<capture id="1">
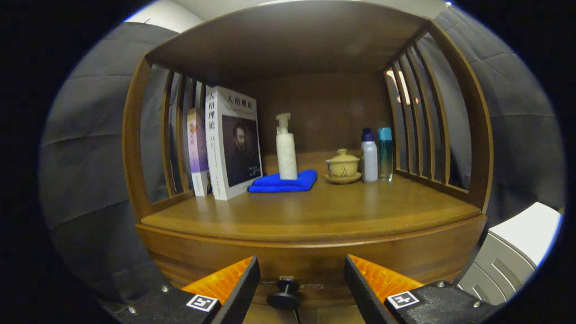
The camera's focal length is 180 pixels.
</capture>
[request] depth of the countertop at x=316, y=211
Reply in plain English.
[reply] Along the camera's viewing axis, the countertop at x=316, y=211 is 9.5 inches out.
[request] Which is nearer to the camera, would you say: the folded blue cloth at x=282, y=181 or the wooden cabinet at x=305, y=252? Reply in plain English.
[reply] Checking the folded blue cloth at x=282, y=181 against the wooden cabinet at x=305, y=252, the one with less depth is the wooden cabinet.
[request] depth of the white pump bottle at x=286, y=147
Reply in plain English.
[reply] Seen from the camera, the white pump bottle at x=286, y=147 lies at a depth of 16.8 inches.
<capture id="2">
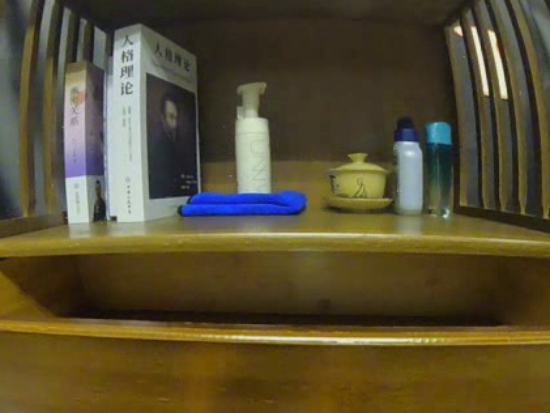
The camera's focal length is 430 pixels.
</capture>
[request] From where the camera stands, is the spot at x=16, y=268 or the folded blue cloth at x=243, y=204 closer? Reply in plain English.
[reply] Of the spot at x=16, y=268 and the folded blue cloth at x=243, y=204, the camera is closer to the spot at x=16, y=268.
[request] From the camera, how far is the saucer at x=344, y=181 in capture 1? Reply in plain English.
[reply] Judging by eye, the saucer at x=344, y=181 in capture 1 is 15.1 inches from the camera.
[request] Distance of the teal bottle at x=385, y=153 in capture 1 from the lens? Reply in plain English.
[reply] The distance between the lens and the teal bottle at x=385, y=153 in capture 1 is 15.2 inches.
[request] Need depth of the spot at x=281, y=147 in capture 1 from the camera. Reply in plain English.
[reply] The distance between the lens and the spot at x=281, y=147 in capture 1 is 16.9 inches.
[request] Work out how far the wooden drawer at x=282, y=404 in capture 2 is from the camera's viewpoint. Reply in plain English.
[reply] Seen from the camera, the wooden drawer at x=282, y=404 in capture 2 lies at a depth of 5.3 inches.
